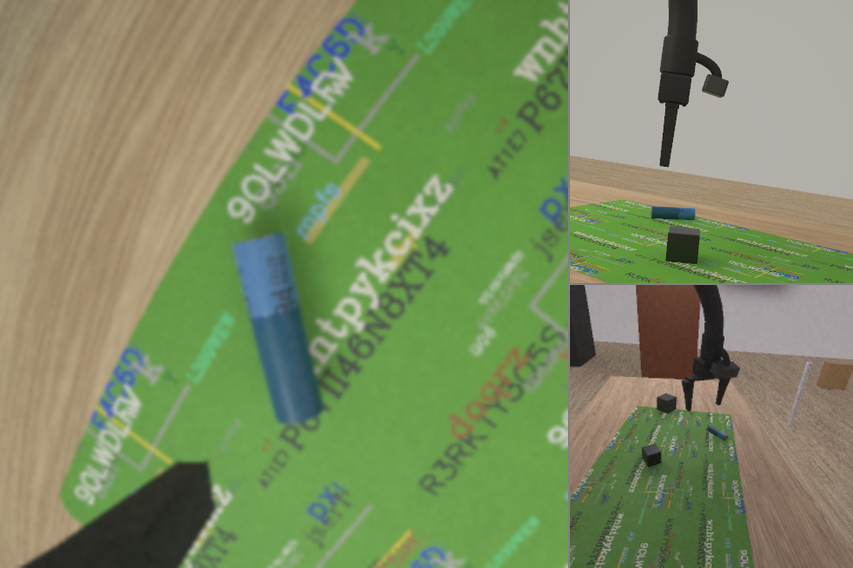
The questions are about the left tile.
Depth reading at the battery @ (278, 327)? Give it in cm. Tell me briefly. Answer: Close to 17.7 cm.
What's the z-distance of the spot at (494, 265) from the camera? Give it in cm. Tell me briefly. Answer: Looks like 17.8 cm.
Which of the spot at (94, 231) and the spot at (426, 117) is the camera farther from? Answer in a sentence. Answer: The farther one is the spot at (94, 231).
How far away does the spot at (105, 156) sit from the point where this was shot? Give it in cm. Answer in a sentence. Answer: The camera is 20.1 cm from the spot at (105, 156).
Estimate depth: the spot at (127, 68). Give it in cm. Tell me briefly. Answer: 19.5 cm.
How far is the spot at (247, 40) from me, looking through this camera? Give it in cm. Answer in a sentence. Answer: The spot at (247, 40) sits about 18.5 cm away.
